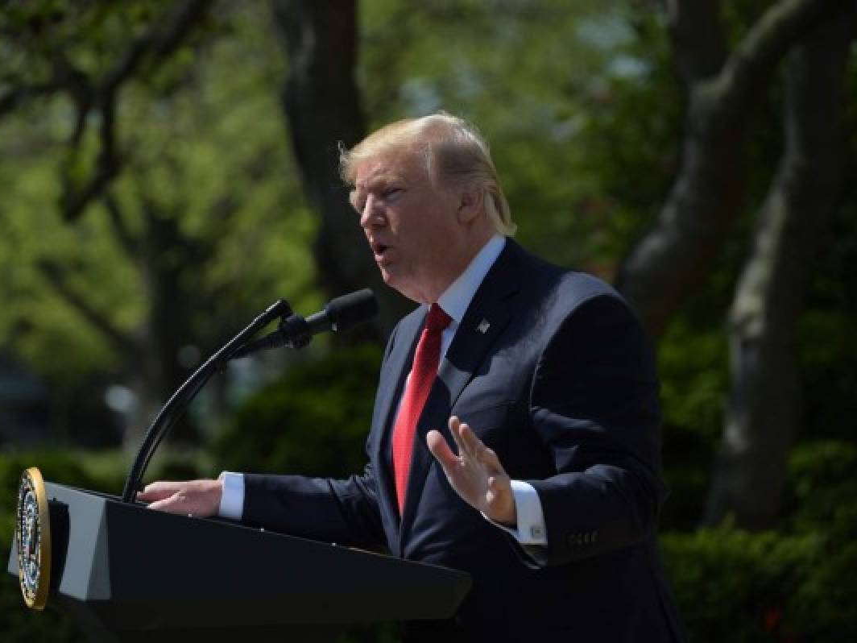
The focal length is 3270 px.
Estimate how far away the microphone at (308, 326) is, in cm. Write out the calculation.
Opposite edges: (231, 358), (377, 300)
Physical size parallel to the image plane ~ 33.0 cm
Size in pixels = sqrt((377 - 231)**2 + (358 - 300)**2) = 157 px
Depth = focal length * physical size / size in pixels = 3270 * 33.0 / 157 = 687.3 cm
